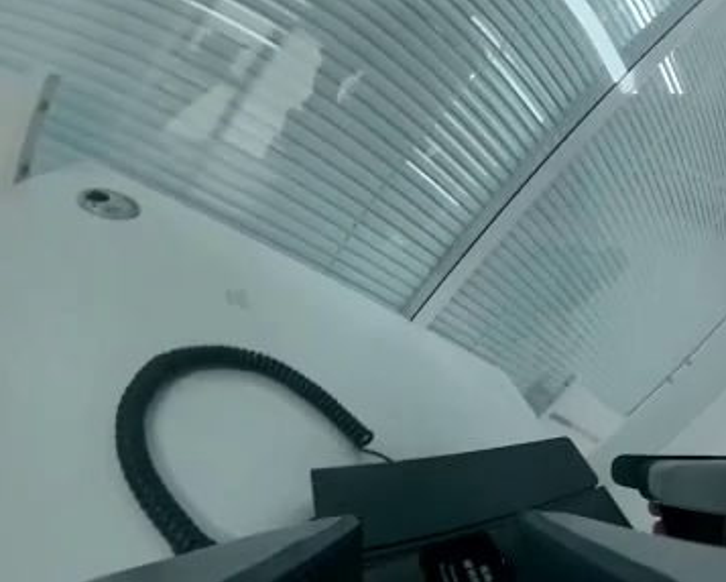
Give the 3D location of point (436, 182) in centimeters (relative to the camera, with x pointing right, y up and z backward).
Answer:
(10.3, 16.6, -45.5)

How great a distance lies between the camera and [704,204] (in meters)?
0.483

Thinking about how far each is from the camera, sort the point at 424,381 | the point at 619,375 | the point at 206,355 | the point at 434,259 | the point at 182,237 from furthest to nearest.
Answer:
the point at 619,375
the point at 434,259
the point at 424,381
the point at 182,237
the point at 206,355

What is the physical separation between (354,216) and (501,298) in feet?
1.022

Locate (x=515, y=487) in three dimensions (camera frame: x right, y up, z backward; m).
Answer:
(0.084, -0.110, -0.135)

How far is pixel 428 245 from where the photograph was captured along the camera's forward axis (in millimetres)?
498

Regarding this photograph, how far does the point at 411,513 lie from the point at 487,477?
2.03 inches

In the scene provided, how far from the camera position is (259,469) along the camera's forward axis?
0.514ft

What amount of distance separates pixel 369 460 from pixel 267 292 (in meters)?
0.202

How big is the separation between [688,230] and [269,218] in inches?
36.05

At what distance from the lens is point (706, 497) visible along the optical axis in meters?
0.066

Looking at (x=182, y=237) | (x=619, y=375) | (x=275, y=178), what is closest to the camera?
(x=182, y=237)

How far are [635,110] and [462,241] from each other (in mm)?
408

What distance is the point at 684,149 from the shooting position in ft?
1.397

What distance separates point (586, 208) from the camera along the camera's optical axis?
48.3cm

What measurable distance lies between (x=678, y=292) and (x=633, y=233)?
0.346 meters

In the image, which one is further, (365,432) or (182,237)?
(182,237)

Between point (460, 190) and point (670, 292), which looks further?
point (670, 292)

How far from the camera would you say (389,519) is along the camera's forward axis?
0.116 meters

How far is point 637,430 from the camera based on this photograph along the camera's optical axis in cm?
88.9

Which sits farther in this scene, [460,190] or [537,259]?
[537,259]

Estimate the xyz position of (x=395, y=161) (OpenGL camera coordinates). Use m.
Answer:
(0.040, 0.183, -0.437)

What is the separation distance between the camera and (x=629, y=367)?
721mm
